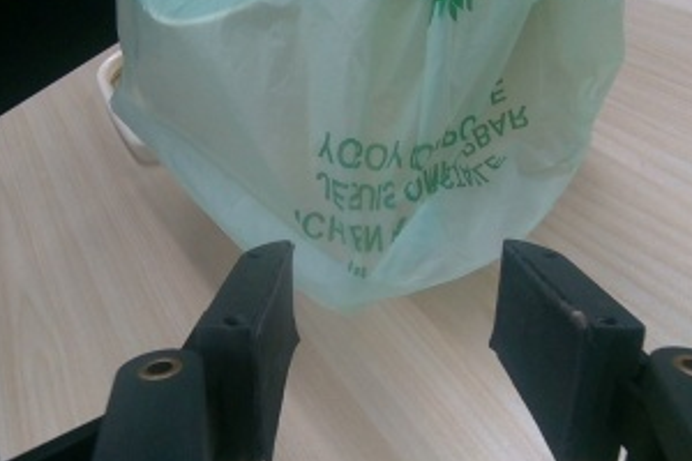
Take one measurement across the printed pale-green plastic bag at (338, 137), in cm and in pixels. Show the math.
Actual size ≈ 18.9 cm
Opposite edges: (139, 137), (589, 137)
Size in the image = 589 - 139 = 450 px
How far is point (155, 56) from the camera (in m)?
0.164
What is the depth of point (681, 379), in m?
0.064
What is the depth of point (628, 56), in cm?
28.6
